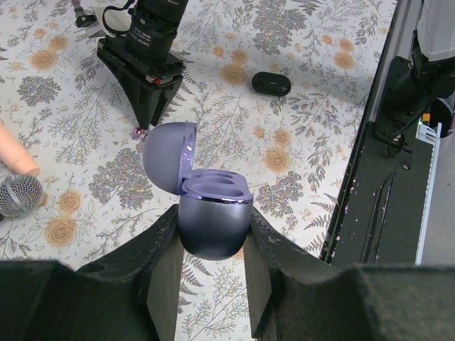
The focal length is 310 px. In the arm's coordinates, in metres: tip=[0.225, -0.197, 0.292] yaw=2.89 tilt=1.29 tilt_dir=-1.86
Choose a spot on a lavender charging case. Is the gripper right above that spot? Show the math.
Lavender charging case: at (217, 197)
Where the gripper would land: (213, 212)
Offset right in the picture ~ -0.003 m
Offset up in the picture ~ -0.008 m, after correcting for the viewing angle (in raw pixels, the point is above the landing spot)
Picture right, in the arm's axes = (cos(yaw), sin(yaw)) = (cos(2.89), sin(2.89)) = (-0.969, 0.249)
Picture up, in the arm's axes = (-sin(yaw), cos(yaw)) = (-0.249, -0.969)
Move = offset right * picture right + offset up * picture up = -0.003 * (-0.969, 0.249) + (-0.008) * (-0.249, -0.969) = (0.005, 0.007) m
Goal = tip + move = (0.225, -0.197) + (0.005, 0.007) = (0.230, -0.190) m
Distance to move = sqrt(0.005**2 + 0.007**2) = 0.009 m
Lined up (within 0.02 m)? 0.009 < 0.02, so yes
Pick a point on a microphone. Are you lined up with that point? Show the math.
Microphone: at (15, 197)
Where the gripper would land: (213, 212)
Offset right in the picture ~ -0.217 m
Offset up in the picture ~ 0.078 m
Picture right, in the arm's axes = (cos(yaw), sin(yaw)) = (cos(2.89), sin(2.89)) = (-0.969, 0.249)
Picture up, in the arm's axes = (-sin(yaw), cos(yaw)) = (-0.249, -0.969)
Move = offset right * picture right + offset up * picture up = -0.217 * (-0.969, 0.249) + 0.078 * (-0.249, -0.969) = (0.191, -0.130) m
Goal = tip + move = (0.225, -0.197) + (0.191, -0.130) = (0.416, -0.327) m
Distance to move = sqrt(0.191**2 + (-0.130)**2) = 0.231 m
Lined up (within 0.02 m)? 0.231 >= 0.02, so no
